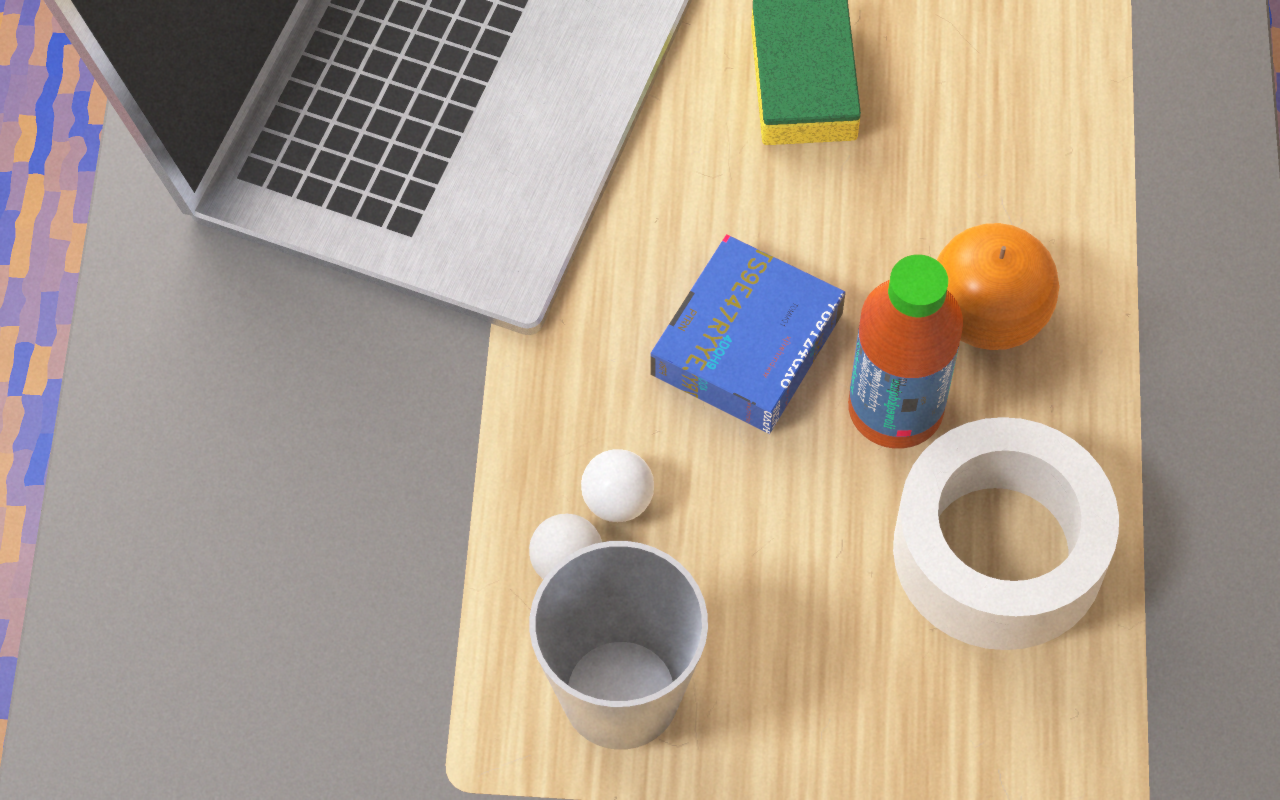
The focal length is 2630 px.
Please tell me the depth of the sponge at pixel 805,71 as seen from the camera. (in m)
1.55
Which is nearer to us in this shot, the point at 596,714 or the point at 646,48?
point at 596,714
Report the point-to-point distance between the box at pixel 747,333 and the sponge at pixel 805,71. (in m)
0.18
depth of the point at 917,500
(in m)
1.40
Report the point-to-point distance between the point at 917,500 and the point at 596,714. (in m)
0.22
